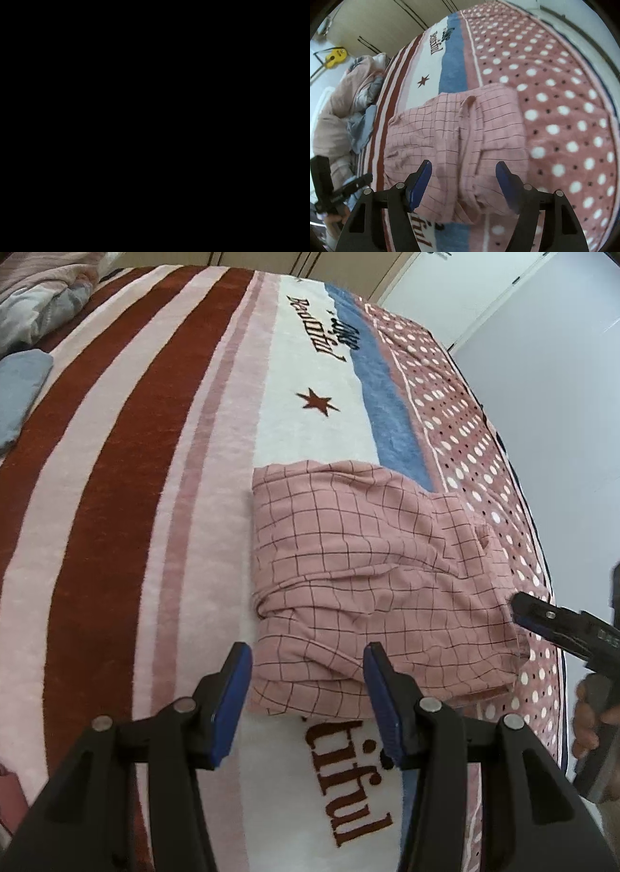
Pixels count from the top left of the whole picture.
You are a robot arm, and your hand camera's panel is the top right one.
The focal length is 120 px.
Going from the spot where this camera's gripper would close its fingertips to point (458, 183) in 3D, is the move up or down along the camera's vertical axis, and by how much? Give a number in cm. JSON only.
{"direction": "down", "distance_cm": 3.3}

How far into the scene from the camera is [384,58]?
0.685 metres

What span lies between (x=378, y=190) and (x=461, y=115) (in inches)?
15.58

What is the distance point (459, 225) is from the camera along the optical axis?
0.537 feet

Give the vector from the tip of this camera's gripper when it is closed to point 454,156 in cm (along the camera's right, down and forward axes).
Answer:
(-1.2, -0.5, 2.5)

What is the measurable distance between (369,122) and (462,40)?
1.860 ft

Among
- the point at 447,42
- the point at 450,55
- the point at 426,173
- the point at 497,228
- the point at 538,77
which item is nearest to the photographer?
the point at 426,173

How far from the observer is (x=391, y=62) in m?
0.709

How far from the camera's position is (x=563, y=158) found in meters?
0.122

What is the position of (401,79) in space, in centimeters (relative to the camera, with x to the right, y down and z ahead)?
(-27.4, -23.5, 44.9)

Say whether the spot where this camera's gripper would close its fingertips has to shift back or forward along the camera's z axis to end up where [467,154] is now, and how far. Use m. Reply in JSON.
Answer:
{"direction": "forward", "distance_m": 0.027}

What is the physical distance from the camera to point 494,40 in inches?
10.21

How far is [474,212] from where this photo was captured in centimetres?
14.3

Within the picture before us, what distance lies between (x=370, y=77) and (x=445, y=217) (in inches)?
33.66

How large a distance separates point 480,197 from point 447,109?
0.439 ft

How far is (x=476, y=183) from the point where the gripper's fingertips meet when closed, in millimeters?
35

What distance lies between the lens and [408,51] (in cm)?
57.8

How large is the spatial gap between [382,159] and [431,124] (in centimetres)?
28.6

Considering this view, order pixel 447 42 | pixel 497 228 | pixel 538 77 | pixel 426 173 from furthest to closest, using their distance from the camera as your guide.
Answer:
pixel 447 42
pixel 538 77
pixel 497 228
pixel 426 173

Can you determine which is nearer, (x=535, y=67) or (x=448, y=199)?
(x=448, y=199)

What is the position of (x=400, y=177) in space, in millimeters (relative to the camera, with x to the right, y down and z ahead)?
(-119, 88, 197)

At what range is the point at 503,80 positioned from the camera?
0.212m

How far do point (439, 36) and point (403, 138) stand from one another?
530 mm

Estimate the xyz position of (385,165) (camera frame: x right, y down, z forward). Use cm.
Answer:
(-17.5, 7.6, 22.2)

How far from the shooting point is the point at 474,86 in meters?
0.238

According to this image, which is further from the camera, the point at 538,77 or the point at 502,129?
the point at 538,77
